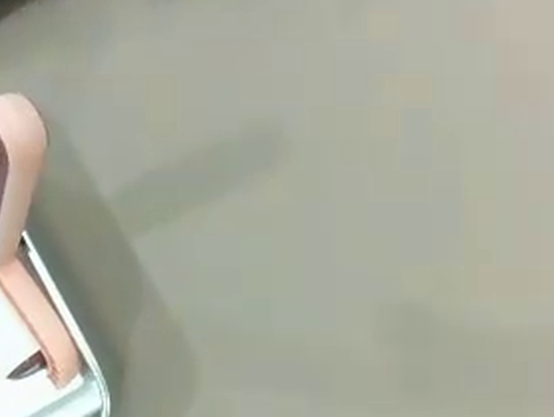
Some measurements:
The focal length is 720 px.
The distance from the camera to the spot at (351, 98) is 14 inches.
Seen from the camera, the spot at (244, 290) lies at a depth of 14 inches.
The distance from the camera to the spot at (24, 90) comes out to 14 inches.
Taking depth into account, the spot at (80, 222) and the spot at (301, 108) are 5 inches apart.
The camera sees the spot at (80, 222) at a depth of 14 inches.
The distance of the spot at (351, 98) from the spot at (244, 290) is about 4 inches.
